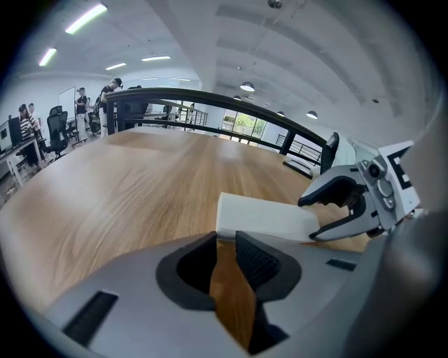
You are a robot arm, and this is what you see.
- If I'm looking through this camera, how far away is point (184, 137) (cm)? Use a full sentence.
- The range from the camera to point (184, 137) is 47cm.
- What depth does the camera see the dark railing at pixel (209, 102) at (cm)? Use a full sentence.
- The dark railing at pixel (209, 102) appears at a camera distance of 60cm.
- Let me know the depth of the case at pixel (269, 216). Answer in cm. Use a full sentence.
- The depth of the case at pixel (269, 216) is 12cm.
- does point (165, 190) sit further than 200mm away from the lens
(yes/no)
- No.
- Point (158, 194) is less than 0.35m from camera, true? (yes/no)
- Yes.
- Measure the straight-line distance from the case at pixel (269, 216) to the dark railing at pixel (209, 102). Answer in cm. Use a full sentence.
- Measured in 3D, the distance from the case at pixel (269, 216) to the dark railing at pixel (209, 102) is 75cm.
